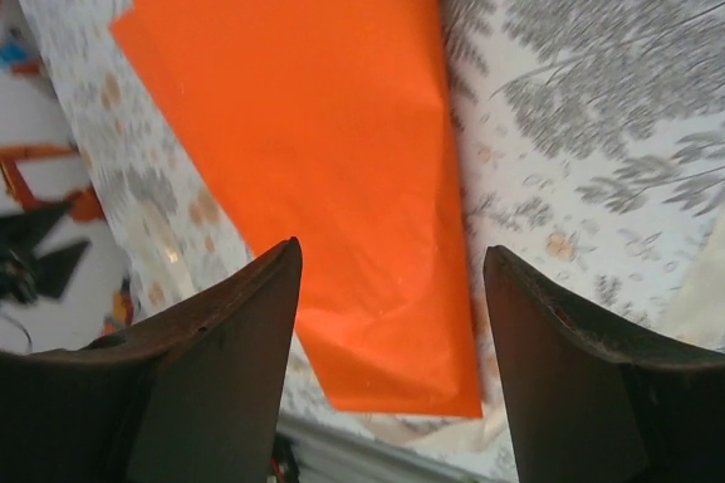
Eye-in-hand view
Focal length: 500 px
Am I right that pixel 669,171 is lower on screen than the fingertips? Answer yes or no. No.
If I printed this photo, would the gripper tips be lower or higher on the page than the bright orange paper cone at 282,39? Lower.
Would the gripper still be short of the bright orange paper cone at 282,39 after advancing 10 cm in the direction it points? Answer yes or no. Yes.
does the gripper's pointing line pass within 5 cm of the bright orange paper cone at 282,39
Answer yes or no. No.
